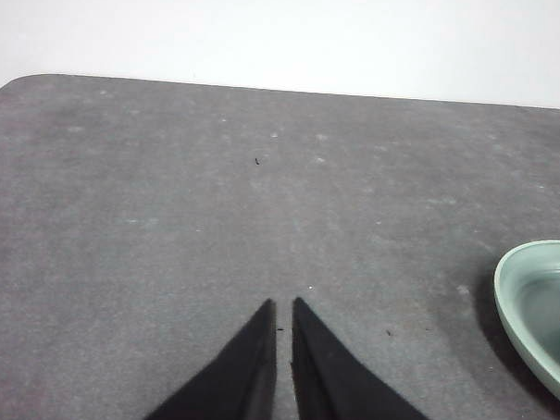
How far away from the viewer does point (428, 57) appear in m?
0.711

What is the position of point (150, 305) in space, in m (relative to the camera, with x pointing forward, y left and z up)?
(0.277, 0.085, -0.063)

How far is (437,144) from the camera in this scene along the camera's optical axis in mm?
572

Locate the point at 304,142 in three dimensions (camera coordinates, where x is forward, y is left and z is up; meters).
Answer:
(0.532, -0.032, 0.085)

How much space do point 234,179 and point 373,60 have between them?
1.316 feet

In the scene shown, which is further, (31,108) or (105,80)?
(105,80)

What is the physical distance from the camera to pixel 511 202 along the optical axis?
1.489 ft

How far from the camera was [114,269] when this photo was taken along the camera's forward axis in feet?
0.995

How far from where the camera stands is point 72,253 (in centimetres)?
31.3

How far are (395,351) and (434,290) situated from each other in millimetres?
74

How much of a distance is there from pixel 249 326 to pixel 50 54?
68.8 cm

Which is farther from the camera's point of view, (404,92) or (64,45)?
(404,92)

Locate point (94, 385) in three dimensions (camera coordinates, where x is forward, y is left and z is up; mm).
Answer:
(227, 99, -94)

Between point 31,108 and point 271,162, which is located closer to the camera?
point 271,162

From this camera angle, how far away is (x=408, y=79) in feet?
2.391

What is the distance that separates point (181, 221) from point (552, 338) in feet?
0.956

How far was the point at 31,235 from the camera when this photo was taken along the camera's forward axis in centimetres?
32.5

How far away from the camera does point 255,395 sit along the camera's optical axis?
8.5cm

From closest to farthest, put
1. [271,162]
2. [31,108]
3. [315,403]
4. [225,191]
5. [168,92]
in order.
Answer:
[315,403], [225,191], [271,162], [31,108], [168,92]

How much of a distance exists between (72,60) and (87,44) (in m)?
0.035

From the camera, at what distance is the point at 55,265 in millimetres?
300

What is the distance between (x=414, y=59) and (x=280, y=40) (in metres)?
0.231

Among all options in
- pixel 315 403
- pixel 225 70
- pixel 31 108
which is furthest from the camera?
pixel 225 70
